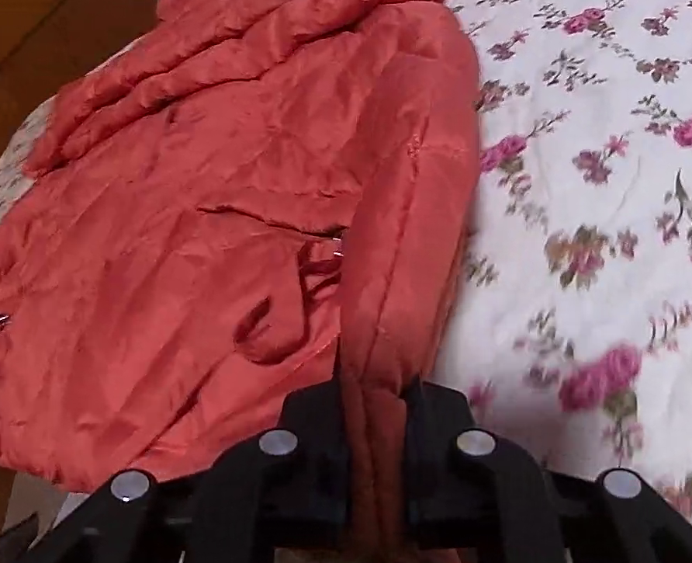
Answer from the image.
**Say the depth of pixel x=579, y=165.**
19.0 cm

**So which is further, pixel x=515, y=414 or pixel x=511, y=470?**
Pixel x=515, y=414

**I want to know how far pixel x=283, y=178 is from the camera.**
23.7 cm

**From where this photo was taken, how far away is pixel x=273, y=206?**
22.7 cm

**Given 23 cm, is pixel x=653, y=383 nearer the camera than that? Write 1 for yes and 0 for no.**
1

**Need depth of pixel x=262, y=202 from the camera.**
23.1 cm

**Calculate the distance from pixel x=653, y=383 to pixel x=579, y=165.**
10.4 cm

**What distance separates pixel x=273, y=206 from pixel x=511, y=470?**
18.0 cm

